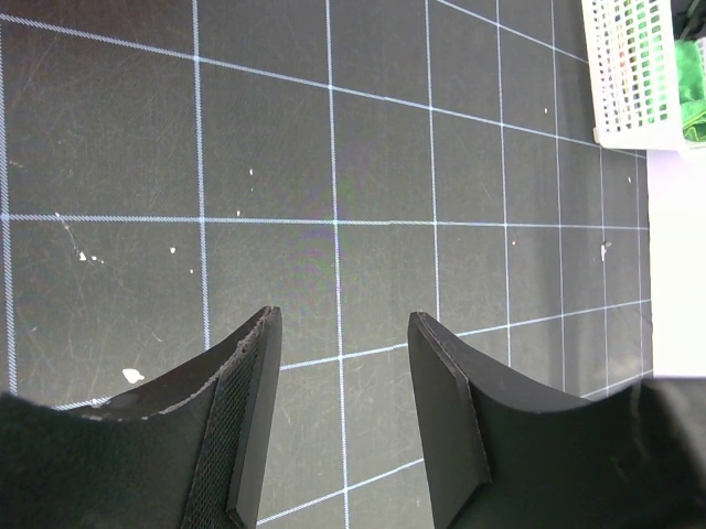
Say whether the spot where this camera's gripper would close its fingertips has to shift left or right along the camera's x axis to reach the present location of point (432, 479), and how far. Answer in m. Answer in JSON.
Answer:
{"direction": "right", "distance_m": 0.023}

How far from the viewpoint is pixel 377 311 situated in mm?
369

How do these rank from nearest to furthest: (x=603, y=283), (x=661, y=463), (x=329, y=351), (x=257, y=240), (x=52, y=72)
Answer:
(x=661, y=463) < (x=52, y=72) < (x=257, y=240) < (x=329, y=351) < (x=603, y=283)

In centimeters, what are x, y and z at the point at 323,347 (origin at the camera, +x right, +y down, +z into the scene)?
(-2.4, 6.3, 33.9)

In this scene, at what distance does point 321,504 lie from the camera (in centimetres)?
33.6

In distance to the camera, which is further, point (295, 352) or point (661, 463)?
point (295, 352)

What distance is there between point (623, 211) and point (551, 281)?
0.209m

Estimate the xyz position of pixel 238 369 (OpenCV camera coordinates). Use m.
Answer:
(-0.025, 0.022, 0.093)

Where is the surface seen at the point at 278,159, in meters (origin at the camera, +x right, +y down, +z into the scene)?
(-0.056, -0.079, 0.319)

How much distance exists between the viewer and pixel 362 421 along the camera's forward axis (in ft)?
1.177

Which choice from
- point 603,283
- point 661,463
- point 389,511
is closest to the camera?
point 661,463

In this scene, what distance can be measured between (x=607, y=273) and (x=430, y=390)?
1.893ft

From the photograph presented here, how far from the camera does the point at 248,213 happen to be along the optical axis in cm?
30.6

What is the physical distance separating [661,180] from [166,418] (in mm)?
808

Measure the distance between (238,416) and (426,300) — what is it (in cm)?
32.1

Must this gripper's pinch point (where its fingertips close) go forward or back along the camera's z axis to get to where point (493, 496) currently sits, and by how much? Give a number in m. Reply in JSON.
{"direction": "back", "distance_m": 0.081}

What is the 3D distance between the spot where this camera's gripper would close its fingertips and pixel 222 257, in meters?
0.172

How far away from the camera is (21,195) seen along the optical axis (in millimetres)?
234

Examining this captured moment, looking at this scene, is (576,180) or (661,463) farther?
(576,180)

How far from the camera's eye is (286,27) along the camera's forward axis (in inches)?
12.74

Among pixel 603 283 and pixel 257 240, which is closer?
pixel 257 240

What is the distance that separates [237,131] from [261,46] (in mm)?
68

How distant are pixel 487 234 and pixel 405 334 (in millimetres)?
145

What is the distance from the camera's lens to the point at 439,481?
0.101 meters

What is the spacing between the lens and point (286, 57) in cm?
32.3

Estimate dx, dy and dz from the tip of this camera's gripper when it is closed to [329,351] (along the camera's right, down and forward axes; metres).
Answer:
(-0.016, 0.048, 0.192)

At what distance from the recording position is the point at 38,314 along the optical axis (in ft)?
0.781
